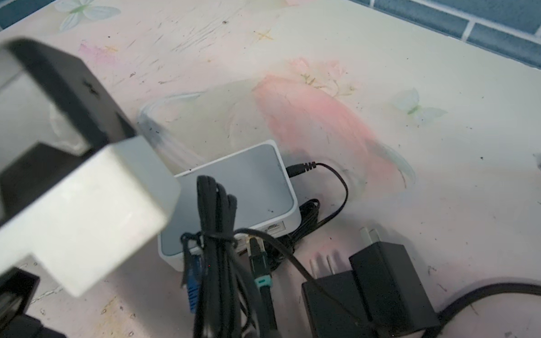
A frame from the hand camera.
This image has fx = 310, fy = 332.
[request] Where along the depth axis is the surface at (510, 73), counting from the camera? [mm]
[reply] 321 millimeters
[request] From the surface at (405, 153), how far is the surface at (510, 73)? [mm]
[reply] 151 millimeters
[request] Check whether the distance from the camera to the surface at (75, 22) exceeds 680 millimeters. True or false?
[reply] False
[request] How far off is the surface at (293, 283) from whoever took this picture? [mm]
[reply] 224 millimeters
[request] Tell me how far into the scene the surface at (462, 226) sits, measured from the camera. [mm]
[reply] 241 millimeters
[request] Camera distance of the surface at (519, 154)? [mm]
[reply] 271 millimeters
